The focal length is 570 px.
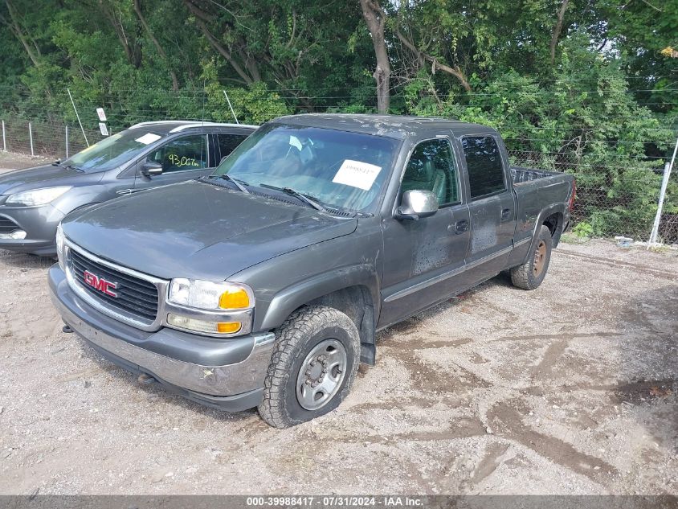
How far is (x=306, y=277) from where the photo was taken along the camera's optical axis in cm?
336

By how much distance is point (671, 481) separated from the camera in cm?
338

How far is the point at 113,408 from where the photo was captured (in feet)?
12.2

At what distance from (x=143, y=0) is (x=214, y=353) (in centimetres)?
2022

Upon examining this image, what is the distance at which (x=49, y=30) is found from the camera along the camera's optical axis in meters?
24.9

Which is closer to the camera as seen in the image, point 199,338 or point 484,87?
point 199,338

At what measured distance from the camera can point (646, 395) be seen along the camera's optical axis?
444cm

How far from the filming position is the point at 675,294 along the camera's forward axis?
272 inches

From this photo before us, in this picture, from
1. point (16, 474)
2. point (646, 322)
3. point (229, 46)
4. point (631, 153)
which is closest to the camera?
point (16, 474)

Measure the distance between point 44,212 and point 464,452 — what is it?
16.5 ft

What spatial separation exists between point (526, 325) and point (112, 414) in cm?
392

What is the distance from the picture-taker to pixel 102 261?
135 inches

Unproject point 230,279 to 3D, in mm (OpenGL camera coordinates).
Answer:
(-586, -134, -3052)

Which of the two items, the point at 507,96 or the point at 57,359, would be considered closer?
the point at 57,359

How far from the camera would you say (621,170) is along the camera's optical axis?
9.80 m

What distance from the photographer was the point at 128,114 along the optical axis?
777 inches

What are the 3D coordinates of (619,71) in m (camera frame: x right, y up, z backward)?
(4.95, 3.21, -10.00)

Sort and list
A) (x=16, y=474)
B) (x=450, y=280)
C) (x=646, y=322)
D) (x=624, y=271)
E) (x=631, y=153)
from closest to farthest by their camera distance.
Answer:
(x=16, y=474), (x=450, y=280), (x=646, y=322), (x=624, y=271), (x=631, y=153)

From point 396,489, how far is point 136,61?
76.7 ft

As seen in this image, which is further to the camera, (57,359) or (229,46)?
(229,46)

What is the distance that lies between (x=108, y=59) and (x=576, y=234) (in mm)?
20471

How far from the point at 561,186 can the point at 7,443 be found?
5897 millimetres

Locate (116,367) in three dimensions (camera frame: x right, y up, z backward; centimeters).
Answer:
(-167, -84, -424)
